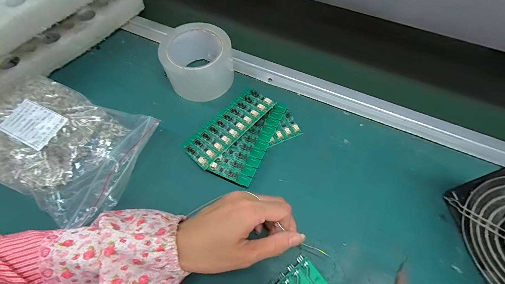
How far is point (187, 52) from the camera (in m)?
0.329
